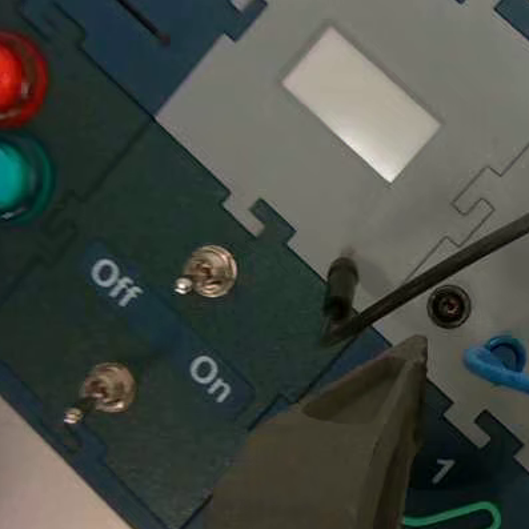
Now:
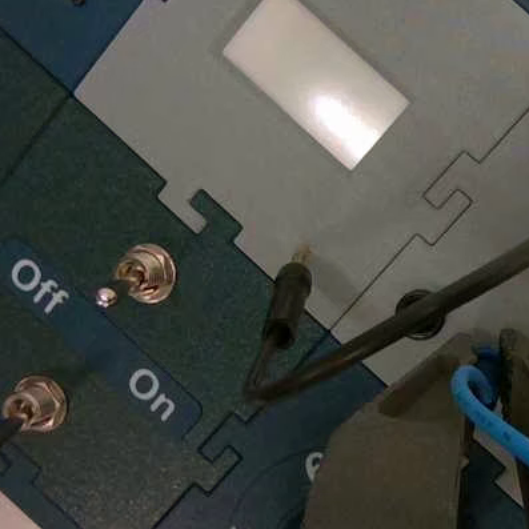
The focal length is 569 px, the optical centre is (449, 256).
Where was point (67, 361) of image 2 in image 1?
[137, 349]
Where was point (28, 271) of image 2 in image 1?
[107, 269]
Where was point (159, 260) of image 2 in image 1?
[223, 259]
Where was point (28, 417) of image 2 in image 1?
[103, 397]
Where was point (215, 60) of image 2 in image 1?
[276, 90]
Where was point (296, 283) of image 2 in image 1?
[347, 271]
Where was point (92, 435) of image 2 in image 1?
[155, 415]
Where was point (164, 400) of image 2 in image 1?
[221, 384]
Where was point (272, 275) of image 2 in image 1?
[322, 271]
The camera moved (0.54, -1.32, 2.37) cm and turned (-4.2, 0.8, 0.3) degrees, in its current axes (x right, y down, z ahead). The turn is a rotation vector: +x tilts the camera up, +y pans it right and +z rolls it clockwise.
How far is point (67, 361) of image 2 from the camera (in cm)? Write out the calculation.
Same point in image 1: (137, 349)
Lens distortion: small
Corrected for the turn = (137, 349) rotated by (4.2, -0.8, -0.3) degrees = (130, 309)
Parallax in x = 130 - 67 = 63 px
Pixels from centre = 130 - 449 = -319 px
Depth = (focal length * move right - pixels from centre * move ahead) / parallax = (569 * 0.54 - (-319) * 2.37) / 63 = (307.26 - (-756.03)) / 63 = 1063.29 / 63 = 16.9 cm
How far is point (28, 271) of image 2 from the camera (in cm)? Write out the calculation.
Same point in image 1: (107, 269)
Lens distortion: too large to triangulate
Depth ≈ 16.5 cm
